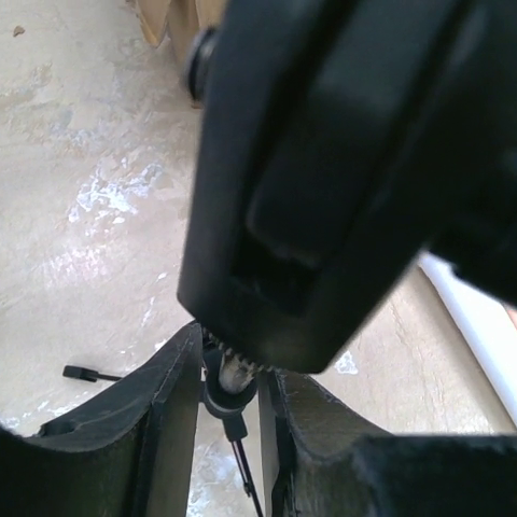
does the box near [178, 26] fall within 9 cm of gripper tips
no
